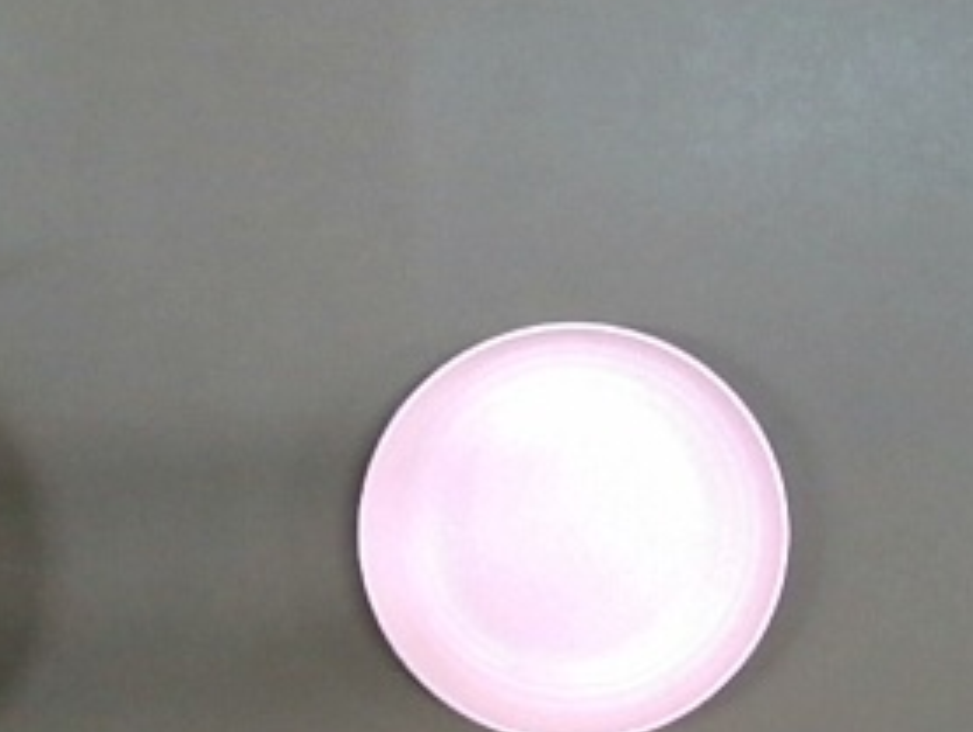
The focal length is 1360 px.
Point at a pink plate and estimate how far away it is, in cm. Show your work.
Position in the image: (572, 502)
Opposite edges: (424, 384), (723, 684)
Span in the image = √((723 − 424)² + (684 − 384)²) = 424 px
Actual span ≈ 19.5 cm
Depth = focal length × actual span / span in the image = 1360 × 19.5 / 424 = 62.5 cm
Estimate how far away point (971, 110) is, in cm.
61.0
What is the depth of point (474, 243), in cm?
62.3
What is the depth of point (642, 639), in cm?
63.5
